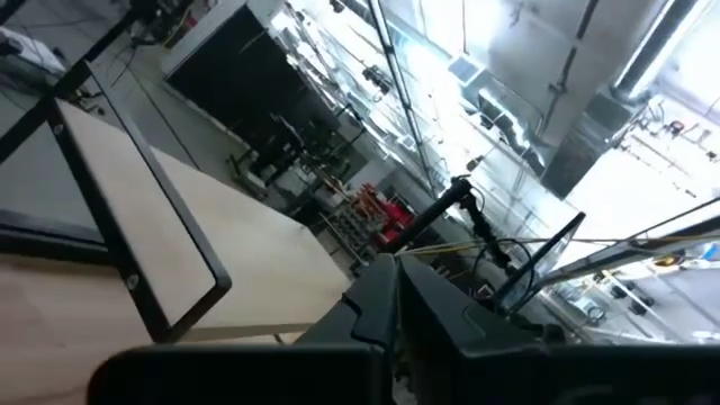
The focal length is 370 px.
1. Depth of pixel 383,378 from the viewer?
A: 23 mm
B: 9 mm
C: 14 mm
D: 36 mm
D: 36 mm
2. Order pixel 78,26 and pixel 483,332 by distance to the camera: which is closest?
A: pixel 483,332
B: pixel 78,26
A: pixel 483,332
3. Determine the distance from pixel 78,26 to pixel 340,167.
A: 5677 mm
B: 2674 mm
B: 2674 mm
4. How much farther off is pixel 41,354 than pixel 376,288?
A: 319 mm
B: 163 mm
B: 163 mm
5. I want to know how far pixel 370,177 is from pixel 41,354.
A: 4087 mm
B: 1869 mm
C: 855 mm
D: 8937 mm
A: 4087 mm
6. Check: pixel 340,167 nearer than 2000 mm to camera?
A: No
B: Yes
A: No
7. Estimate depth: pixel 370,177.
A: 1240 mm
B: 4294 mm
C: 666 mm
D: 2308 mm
B: 4294 mm
